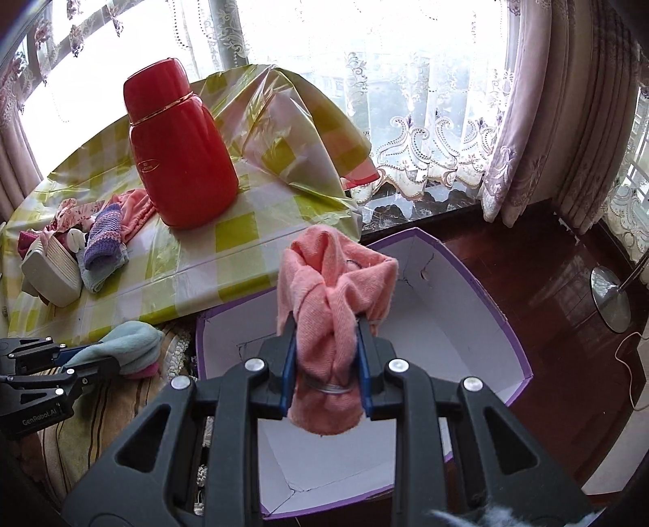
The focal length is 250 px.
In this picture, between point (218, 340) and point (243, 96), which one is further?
point (243, 96)

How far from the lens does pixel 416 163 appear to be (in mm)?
850

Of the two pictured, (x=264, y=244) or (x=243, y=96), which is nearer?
(x=264, y=244)

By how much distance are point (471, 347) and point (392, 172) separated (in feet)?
2.746

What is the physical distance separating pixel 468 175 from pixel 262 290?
1.126 metres

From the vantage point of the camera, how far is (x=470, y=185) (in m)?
1.041

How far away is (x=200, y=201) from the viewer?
0.293 metres

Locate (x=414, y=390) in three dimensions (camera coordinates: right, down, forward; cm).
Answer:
(2.6, 4.2, 6.5)

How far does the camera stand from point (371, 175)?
0.530 m

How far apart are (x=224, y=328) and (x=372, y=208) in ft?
3.042

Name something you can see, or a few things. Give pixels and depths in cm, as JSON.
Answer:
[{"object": "pink cloth", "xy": [328, 320], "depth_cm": 10.0}, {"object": "purple-rimmed box", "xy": [476, 286], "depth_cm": 25.1}]

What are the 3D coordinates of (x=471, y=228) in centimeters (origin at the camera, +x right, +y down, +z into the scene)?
(71.4, -12.0, 109.6)

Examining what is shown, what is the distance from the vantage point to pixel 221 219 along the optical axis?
1.046 feet

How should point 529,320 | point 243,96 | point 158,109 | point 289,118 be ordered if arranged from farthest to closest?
point 529,320 → point 243,96 → point 289,118 → point 158,109

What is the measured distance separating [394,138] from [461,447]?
957mm

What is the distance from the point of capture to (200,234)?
305 mm

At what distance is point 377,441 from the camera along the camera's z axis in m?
0.239

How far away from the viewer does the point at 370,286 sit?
0.373 feet
